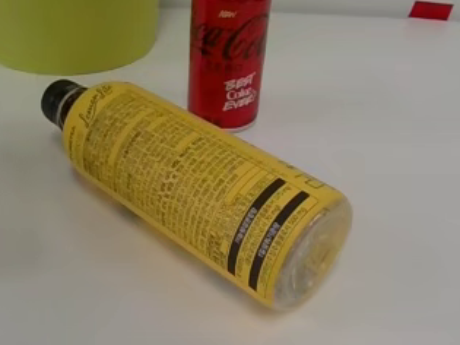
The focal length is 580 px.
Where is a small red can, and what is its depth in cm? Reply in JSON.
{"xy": [230, 15], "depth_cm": 35.7}
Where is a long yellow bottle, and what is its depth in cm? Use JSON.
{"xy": [275, 231], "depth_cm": 24.7}
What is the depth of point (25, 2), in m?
0.434
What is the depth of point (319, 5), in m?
0.623
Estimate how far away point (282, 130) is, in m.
0.422
